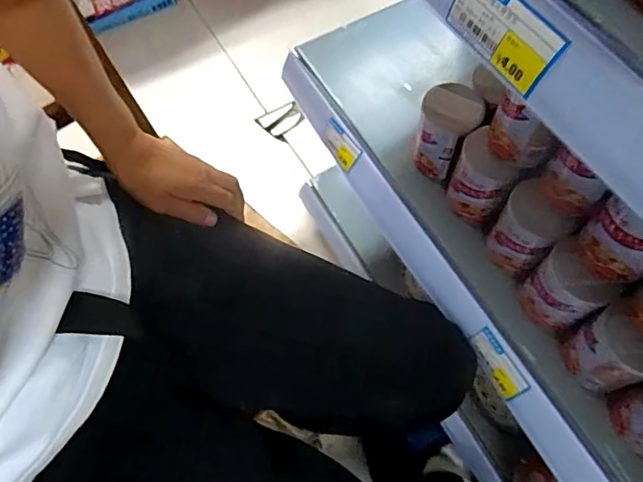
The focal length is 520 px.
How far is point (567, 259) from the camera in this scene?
0.459 meters

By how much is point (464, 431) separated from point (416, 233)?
42.6 centimetres

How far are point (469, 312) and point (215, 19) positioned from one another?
1.215 metres

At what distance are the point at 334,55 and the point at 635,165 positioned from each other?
535mm

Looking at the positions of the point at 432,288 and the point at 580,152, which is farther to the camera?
the point at 432,288

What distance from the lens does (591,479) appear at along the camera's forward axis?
489 millimetres

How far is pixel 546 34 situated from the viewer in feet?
0.812

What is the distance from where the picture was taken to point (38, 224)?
0.338m

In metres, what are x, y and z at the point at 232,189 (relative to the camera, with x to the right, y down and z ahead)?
(-0.093, -0.054, 0.540)

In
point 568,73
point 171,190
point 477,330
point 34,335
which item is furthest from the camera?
point 477,330

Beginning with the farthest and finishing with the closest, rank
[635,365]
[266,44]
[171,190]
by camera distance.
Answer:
[266,44] → [171,190] → [635,365]

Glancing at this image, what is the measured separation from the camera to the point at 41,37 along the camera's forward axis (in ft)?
1.214

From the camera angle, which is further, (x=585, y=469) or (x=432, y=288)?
(x=432, y=288)

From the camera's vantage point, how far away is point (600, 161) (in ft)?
0.807

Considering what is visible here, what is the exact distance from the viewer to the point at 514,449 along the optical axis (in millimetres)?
783

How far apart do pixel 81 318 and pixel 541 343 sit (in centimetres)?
42.4

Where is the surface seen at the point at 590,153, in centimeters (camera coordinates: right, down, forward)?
(13.4, -4.4, 24.9)

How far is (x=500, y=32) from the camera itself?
0.267 meters

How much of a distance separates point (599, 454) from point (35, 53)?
58.8cm

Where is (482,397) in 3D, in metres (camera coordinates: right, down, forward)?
(0.244, 0.235, 0.789)

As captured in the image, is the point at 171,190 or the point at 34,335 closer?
the point at 34,335

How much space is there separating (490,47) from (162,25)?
4.625ft

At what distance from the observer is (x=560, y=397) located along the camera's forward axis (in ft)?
1.665
